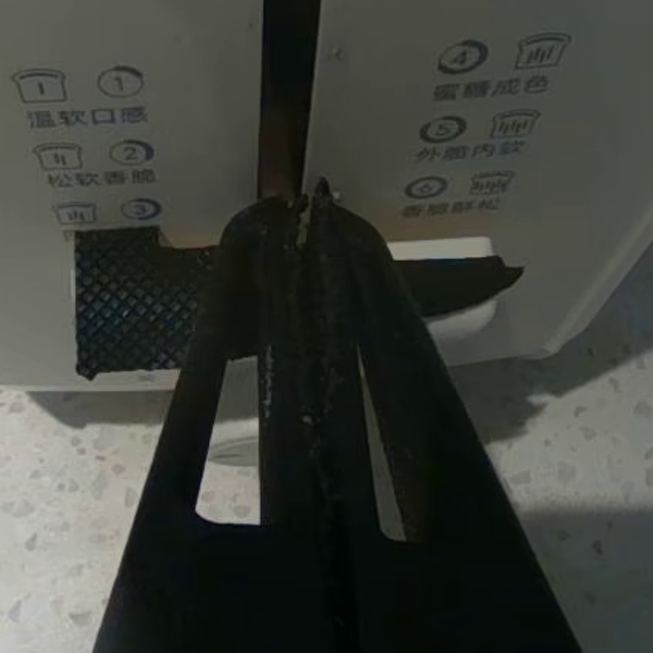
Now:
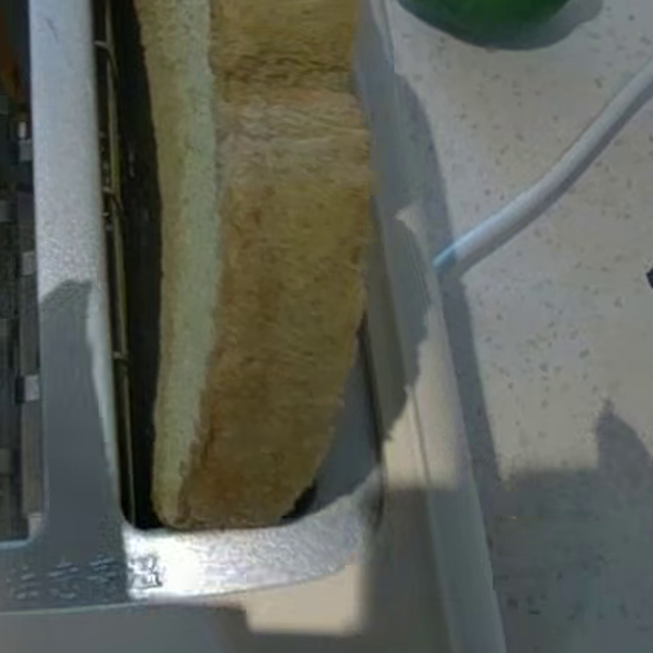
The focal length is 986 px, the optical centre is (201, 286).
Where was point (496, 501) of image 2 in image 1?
out of view
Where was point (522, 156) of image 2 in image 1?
out of view
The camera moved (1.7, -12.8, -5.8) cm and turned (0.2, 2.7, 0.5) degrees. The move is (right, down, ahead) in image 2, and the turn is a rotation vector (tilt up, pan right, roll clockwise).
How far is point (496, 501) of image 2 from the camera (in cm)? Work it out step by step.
Match in image 1: out of view, so can't triangulate
Depth: about 32.1 cm
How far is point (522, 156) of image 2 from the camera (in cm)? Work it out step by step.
Match in image 1: out of view, so can't triangulate
Depth: about 37.0 cm
